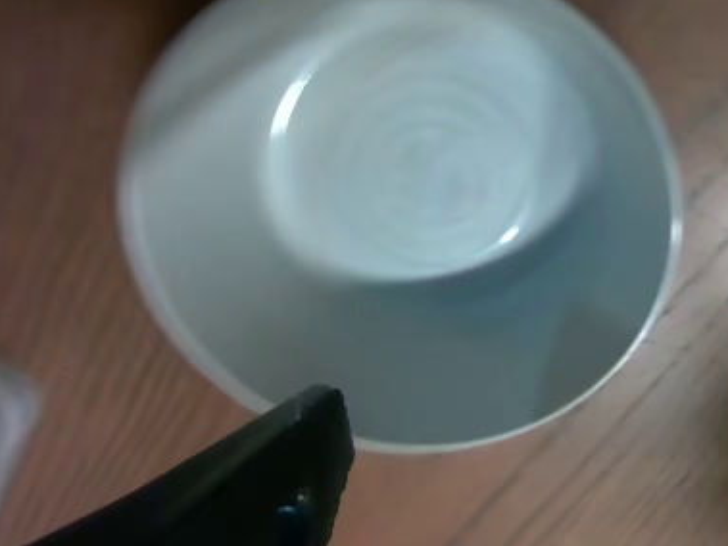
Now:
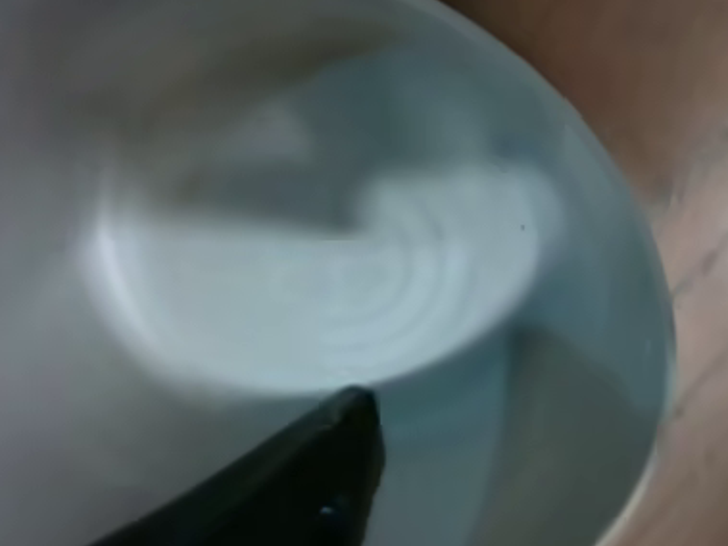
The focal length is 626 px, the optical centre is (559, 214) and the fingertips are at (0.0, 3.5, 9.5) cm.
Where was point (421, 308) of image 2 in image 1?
[489, 221]
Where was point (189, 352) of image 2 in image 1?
[314, 236]
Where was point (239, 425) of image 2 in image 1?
[348, 301]
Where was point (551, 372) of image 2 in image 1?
[579, 270]
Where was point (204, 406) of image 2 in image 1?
[324, 289]
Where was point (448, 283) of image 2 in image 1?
[510, 203]
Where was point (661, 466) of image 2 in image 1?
[652, 353]
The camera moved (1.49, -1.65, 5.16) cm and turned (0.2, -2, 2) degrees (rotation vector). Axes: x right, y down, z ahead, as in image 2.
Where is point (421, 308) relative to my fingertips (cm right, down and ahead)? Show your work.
Same point in image 1: (489, 221)
Lens distortion: small
Corrected for the turn = (489, 221) rotated by (-0.2, 2, -2) degrees = (511, 225)
Shift in x = 511 - 421 = 90 px
Pixels from centre = 511 - 559 = -48 px
Depth = (focal length * move right - pixels from centre * move ahead) / shift = (626 * 1.49 - (-48) * 5.16) / 90 = (932.74 - (-247.68)) / 90 = 1180.42 / 90 = 13.1 cm
Right of the camera = (x - centre x) * depth / focal length = (421 - 559) * 13.1 / 626 = -2.9 cm
Down from the camera = (y - centre y) * depth / focal length = (308 - 214) * 13.1 / 626 = 2.0 cm
From the fingertips = (right, down, depth) - fingertips = (-2.9, 2.0, 13.1) - (0.0, 3.5, 9.5) = (-2.9, -1.5, 3.6) cm
If I closed now, would that point be between the fingertips? no
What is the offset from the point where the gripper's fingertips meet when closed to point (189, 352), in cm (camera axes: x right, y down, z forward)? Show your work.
Same point in image 1: (314, 236)
Lens distortion: small
Corrected for the turn = (314, 236) rotated by (-0.2, 2, -2) degrees = (340, 246)
Shift in x = 340 - 189 = 151 px
Pixels from centre = 340 - 559 = -219 px
Depth = (focal length * move right - pixels from centre * move ahead) / shift = (626 * 1.49 - (-219) * 5.16) / 151 = (932.74 - (-1130.04)) / 151 = 2062.78 / 151 = 13.7 cm
Right of the camera = (x - centre x) * depth / focal length = (189 - 559) * 13.7 / 626 = -8.1 cm
Down from the camera = (y - centre y) * depth / focal length = (352 - 214) * 13.7 / 626 = 3.0 cm
From the fingertips = (right, down, depth) - fingertips = (-8.1, 3.0, 13.7) - (0.0, 3.5, 9.5) = (-8.1, -0.5, 4.2) cm
If I closed now, would that point be between the fingertips? no
